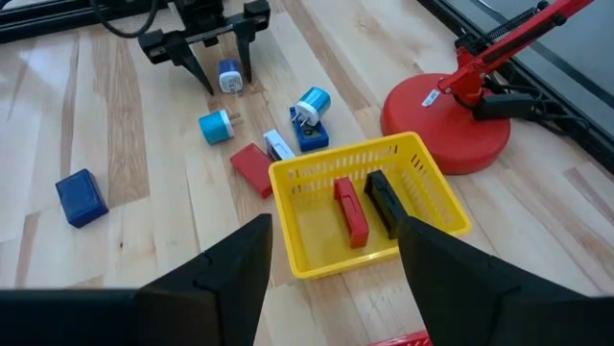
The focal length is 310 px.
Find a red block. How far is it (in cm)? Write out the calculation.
Location: (346, 197)
Edge pixels: (340, 179), (362, 246)
Apparent size = √((362 - 340)² + (246 - 179)²) = 71 px
Real size ≈ 6.8 cm
Distance from the camera = focal length · real size / apparent size = 310 · 6.8 / 71 = 29.7 cm
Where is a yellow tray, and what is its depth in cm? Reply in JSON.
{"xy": [395, 154], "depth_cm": 32.7}
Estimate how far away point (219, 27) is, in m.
0.428
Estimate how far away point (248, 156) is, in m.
0.357
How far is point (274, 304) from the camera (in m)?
0.283
